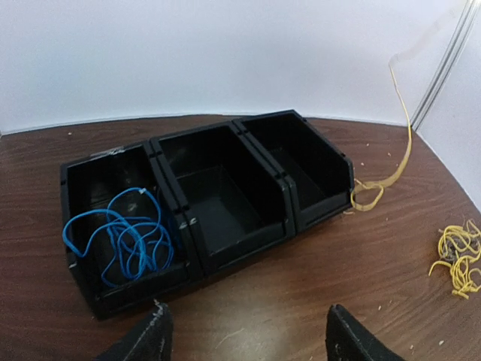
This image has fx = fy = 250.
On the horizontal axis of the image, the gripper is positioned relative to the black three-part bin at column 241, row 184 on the right.
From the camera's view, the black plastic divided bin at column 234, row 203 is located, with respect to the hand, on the left.
